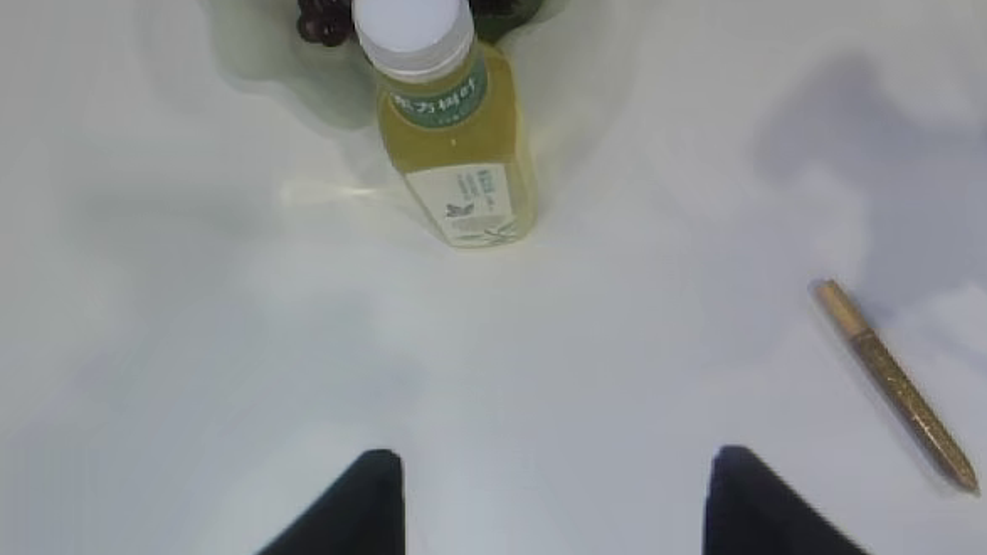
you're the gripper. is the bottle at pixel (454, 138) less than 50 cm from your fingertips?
yes
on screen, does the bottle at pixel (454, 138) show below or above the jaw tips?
above
